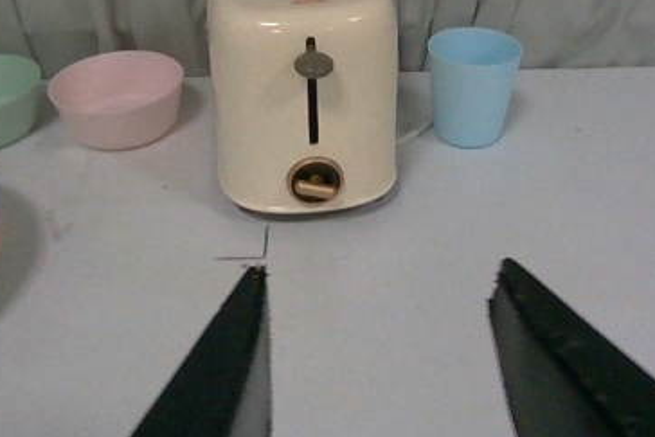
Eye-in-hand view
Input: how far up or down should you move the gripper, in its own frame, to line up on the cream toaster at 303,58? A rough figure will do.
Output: Down by 0.12m.
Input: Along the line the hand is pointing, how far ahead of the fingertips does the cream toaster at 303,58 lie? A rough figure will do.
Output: 0.33m.
